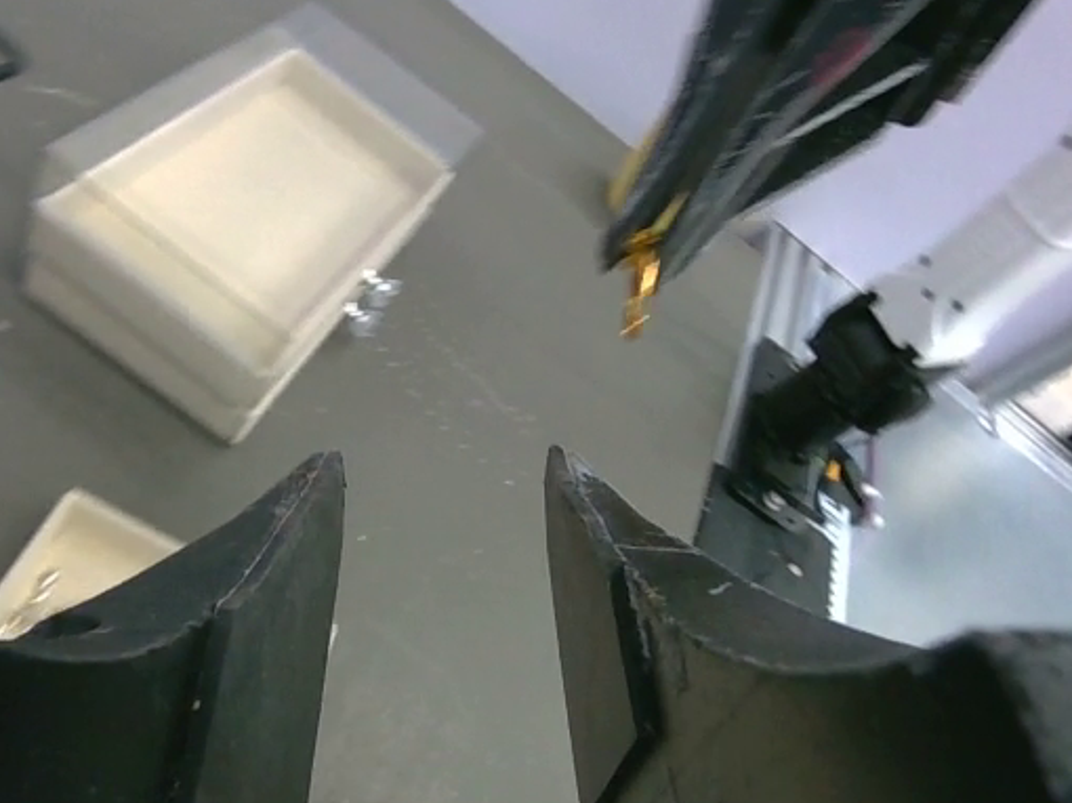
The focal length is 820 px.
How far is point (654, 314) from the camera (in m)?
0.690
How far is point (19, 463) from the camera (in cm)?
37.3
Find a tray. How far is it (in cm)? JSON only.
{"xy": [91, 547], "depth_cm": 36.3}
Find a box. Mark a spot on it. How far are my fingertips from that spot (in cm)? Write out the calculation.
Where the fingertips would meet: at (440, 471), depth ≈ 14.9 cm
Box: at (217, 221), depth ≈ 43.7 cm
Ahead = object depth - fingertip depth = 43.7 - 14.9 = 28.8 cm
Right of the fingertips ≈ -11.7 cm
Down from the fingertips ≈ -9.5 cm
Distance = sqrt(ahead^2 + right^2 + down^2) = sqrt(28.8^2 + (-11.7)^2 + (-9.5)^2) = 32.5 cm
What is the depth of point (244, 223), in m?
0.449
